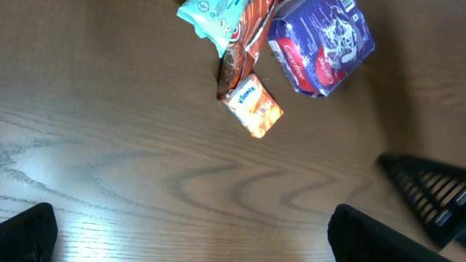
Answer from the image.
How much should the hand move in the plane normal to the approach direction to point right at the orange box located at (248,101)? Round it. You'd move 7 cm right and 7 cm down.
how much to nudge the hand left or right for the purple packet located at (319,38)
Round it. About 16 cm right.
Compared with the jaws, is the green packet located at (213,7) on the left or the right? Confirmed: right.
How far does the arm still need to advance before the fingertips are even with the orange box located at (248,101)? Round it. Around 27 cm forward.
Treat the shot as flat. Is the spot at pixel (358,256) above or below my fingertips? In the shot, the spot at pixel (358,256) is below the fingertips.
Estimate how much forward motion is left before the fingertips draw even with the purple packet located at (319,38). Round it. Approximately 30 cm.
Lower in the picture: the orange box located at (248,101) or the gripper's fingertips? In the picture, the gripper's fingertips appear lower than the orange box located at (248,101).
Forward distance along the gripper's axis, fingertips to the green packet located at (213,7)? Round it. Roughly 28 cm ahead of the tips.
